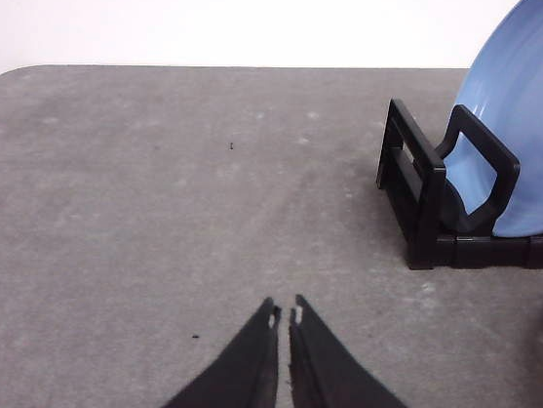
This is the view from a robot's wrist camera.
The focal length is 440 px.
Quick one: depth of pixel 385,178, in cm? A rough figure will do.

It's about 39 cm away.

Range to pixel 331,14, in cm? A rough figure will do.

It's roughly 66 cm from the lens.

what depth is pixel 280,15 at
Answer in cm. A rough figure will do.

Maybe 66 cm.

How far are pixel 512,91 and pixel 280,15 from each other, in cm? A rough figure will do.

It comes to 40 cm.

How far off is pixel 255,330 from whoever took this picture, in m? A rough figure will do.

Depth: 0.10 m.

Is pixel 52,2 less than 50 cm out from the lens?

no

